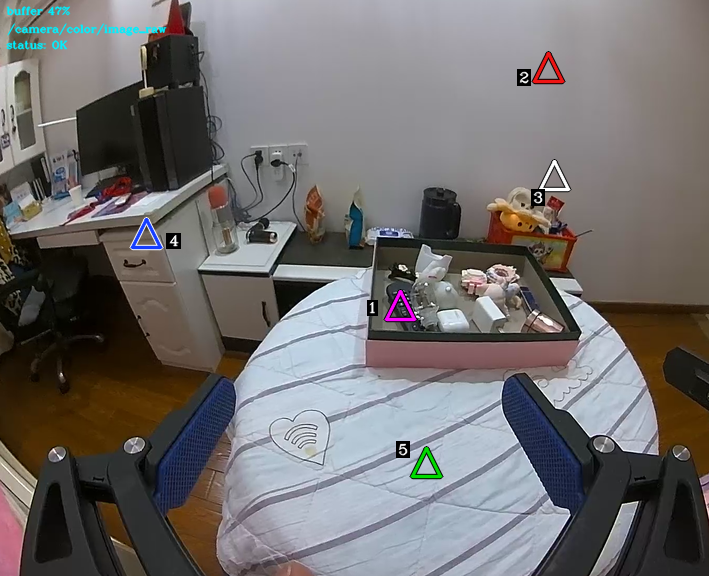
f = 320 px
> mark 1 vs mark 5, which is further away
Mark 1.
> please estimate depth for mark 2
87.5 centimeters.
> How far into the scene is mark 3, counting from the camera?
112.6 centimeters.
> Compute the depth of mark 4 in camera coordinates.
85.9 centimeters.
